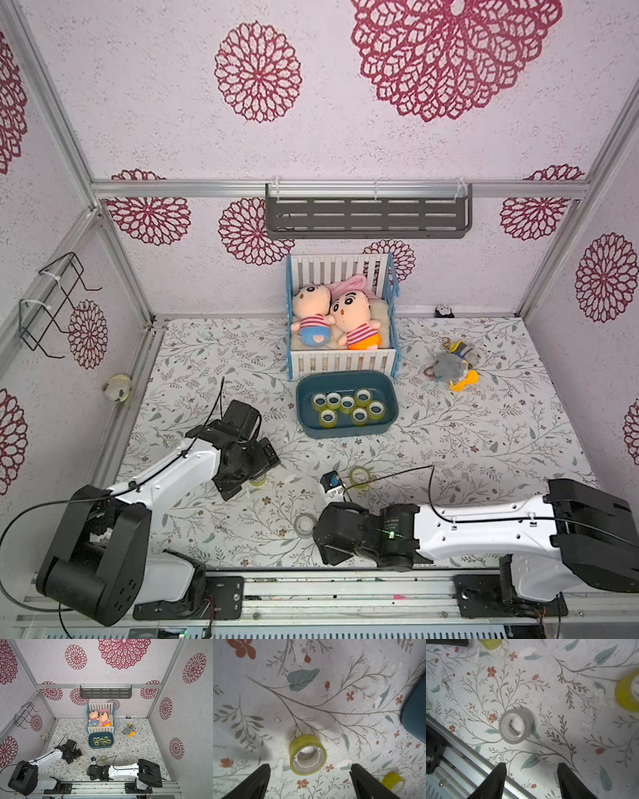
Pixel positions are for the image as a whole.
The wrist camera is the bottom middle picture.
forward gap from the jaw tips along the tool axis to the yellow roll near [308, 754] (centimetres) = 2.4
